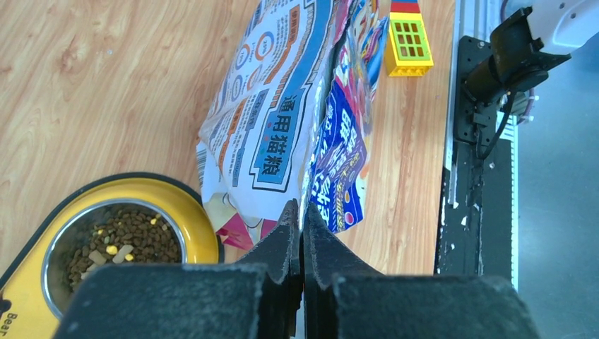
depth of the spot at pixel [227, 126] = 9.4 in.
the spot at pixel [550, 147] depth from viewpoint = 20.4 in.
nearer item, the spot at pixel [325, 171] vs the spot at pixel [446, 55] = The spot at pixel [325, 171].
closer one (the spot at pixel [77, 265], the spot at pixel [580, 290]) = The spot at pixel [77, 265].
